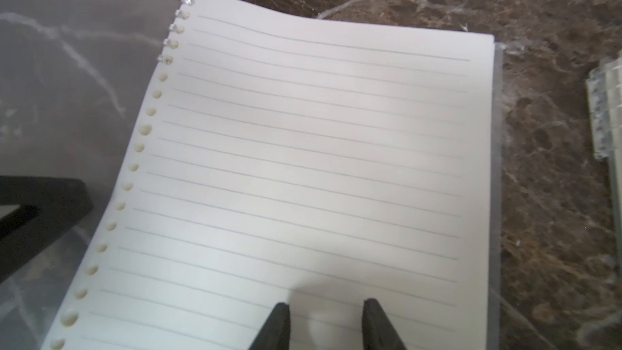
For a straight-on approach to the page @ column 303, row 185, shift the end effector 1.2 cm to the left and 3.5 cm up.
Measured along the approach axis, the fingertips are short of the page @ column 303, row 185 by 4.0 cm.
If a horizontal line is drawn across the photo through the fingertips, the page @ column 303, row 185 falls above it.
